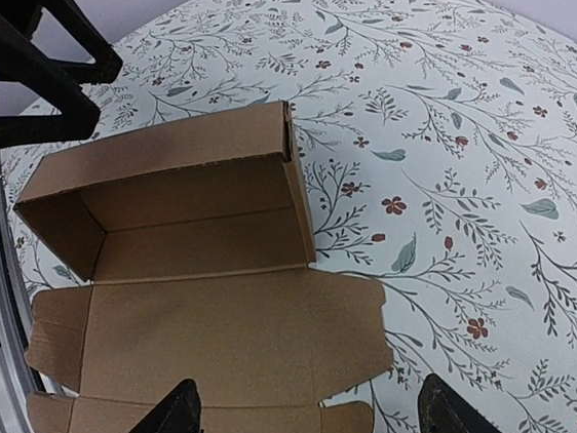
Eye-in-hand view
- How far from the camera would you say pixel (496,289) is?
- 19.7cm
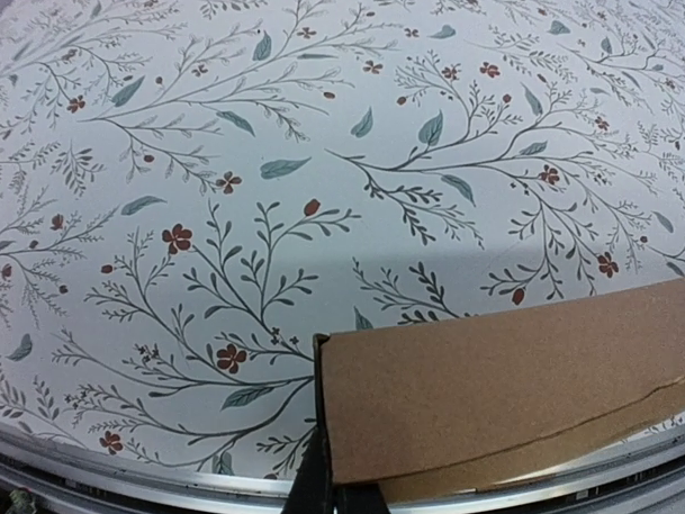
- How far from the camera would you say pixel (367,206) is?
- 22.3cm
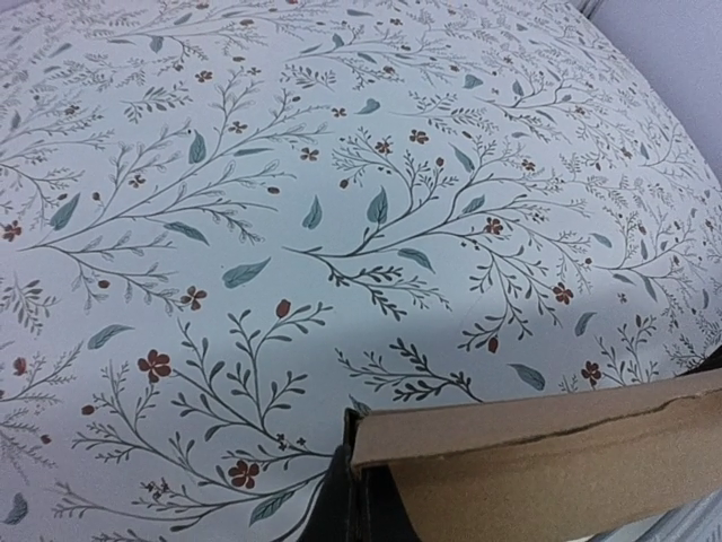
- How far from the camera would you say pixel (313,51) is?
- 33.6cm
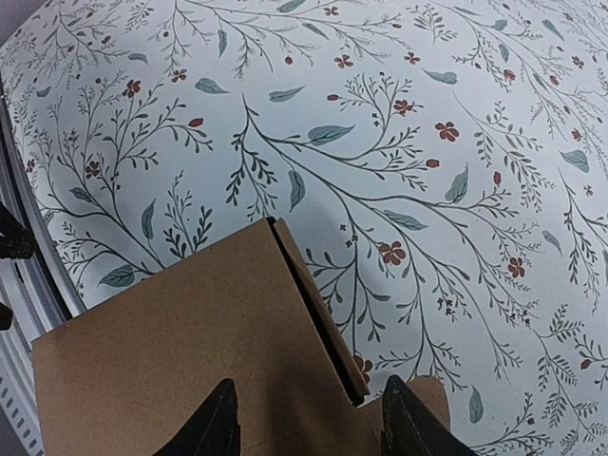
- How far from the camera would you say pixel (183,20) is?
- 24.9cm
